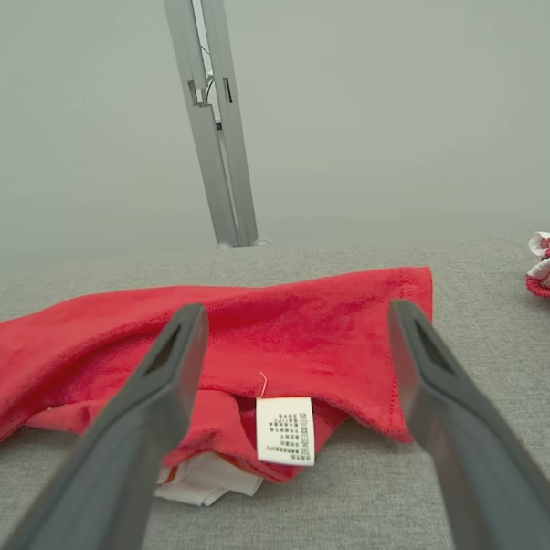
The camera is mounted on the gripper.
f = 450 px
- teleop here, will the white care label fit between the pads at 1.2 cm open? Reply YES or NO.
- NO.
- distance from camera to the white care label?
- It's 20.0 cm away.
